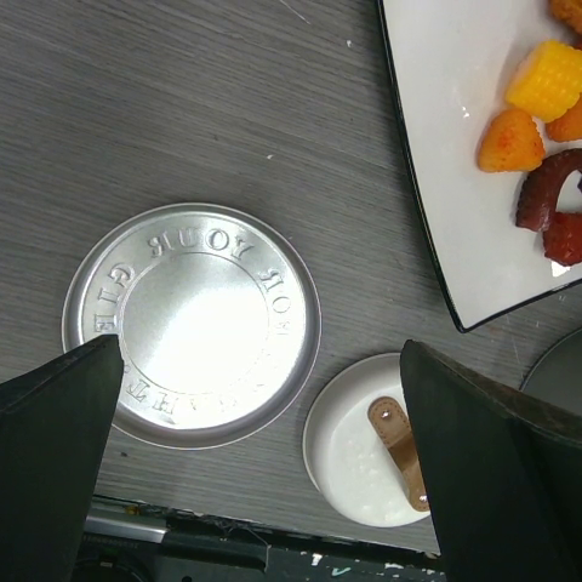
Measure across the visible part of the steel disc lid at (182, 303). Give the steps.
Physical span ≈ 14.2 cm
Edge pixels: (129, 221), (262, 426)
Span in the image = √((262 - 129)² + (426 - 221)²) = 244 px
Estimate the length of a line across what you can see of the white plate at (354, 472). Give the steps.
Physical span ≈ 9.7 cm
Edge pixels: (344, 370), (373, 525)
Span in the image = √((373 - 344)² + (525 - 370)²) = 158 px
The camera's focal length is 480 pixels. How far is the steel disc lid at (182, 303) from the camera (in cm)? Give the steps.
Distance = focal length · physical span / span in the image = 480 · 14.2 / 244 = 27.9 cm
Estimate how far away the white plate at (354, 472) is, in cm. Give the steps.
Distance = focal length · physical span / span in the image = 480 · 9.7 / 158 = 29.5 cm
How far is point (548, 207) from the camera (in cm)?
26.2
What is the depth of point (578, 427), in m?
0.080
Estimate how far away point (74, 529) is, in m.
0.113
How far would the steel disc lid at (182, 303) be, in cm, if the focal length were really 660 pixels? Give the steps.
Distance = focal length · physical span / span in the image = 660 · 14.2 / 244 = 38.4 cm
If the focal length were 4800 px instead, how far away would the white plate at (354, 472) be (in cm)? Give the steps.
Distance = focal length · physical span / span in the image = 4800 · 9.7 / 158 = 294.7 cm
